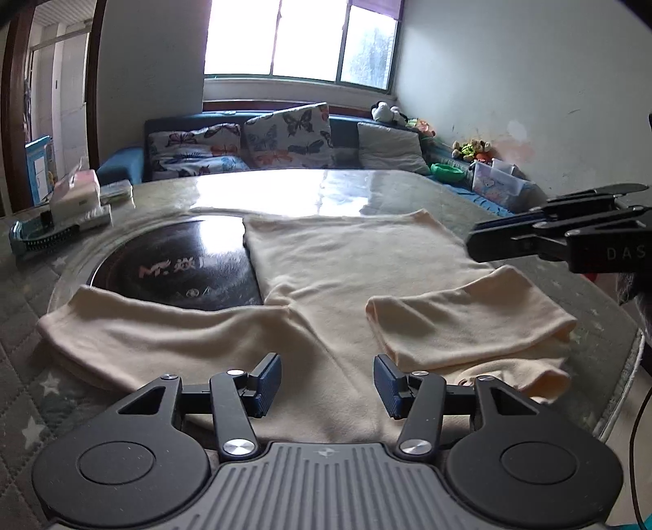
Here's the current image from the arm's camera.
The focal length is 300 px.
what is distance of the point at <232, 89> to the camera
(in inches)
83.9 in
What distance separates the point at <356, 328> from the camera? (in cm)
24.2 cm
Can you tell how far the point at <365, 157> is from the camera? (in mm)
2146 mm
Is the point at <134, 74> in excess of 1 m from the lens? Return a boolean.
true
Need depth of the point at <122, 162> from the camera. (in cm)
111.4 cm
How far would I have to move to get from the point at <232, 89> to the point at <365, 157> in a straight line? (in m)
1.340 m
